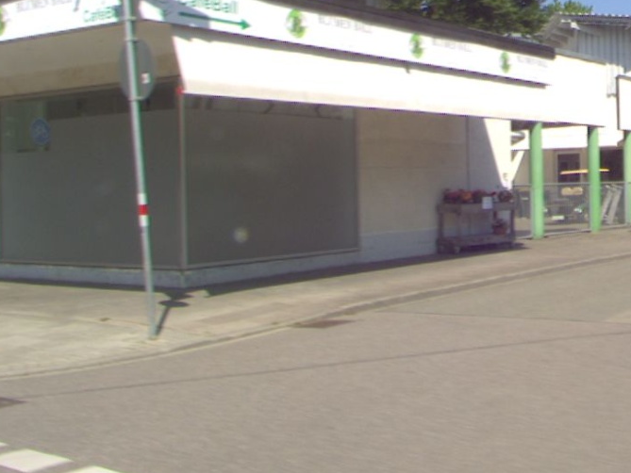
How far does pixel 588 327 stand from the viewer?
28.5 ft

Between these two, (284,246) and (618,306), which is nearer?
(618,306)

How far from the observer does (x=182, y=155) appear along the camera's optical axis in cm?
1369

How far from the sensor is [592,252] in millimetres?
16671

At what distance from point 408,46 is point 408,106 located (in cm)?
88

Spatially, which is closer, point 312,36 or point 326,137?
point 312,36

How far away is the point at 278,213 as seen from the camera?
49.2 ft

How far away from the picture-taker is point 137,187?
13.7m

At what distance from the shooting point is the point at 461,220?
61.1ft

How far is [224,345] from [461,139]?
1047 cm

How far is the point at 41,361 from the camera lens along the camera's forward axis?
9.25 m

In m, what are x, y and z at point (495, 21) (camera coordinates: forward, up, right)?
(20.74, 4.76, 4.10)

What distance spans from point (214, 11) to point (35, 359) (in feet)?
14.0

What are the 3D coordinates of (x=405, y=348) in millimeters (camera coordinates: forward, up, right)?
(8285, -946, 803)

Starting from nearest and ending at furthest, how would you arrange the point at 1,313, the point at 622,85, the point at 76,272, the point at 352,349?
the point at 352,349, the point at 1,313, the point at 76,272, the point at 622,85

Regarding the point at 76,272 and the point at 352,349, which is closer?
the point at 352,349

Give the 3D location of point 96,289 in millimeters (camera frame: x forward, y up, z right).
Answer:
(13540, -664, -2834)

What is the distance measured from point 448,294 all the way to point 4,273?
24.8ft

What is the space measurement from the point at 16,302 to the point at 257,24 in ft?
14.9

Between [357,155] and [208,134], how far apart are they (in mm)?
3181

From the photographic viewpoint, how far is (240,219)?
1446 cm

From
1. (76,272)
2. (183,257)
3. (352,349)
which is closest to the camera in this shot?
(352,349)

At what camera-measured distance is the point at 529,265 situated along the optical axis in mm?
14998
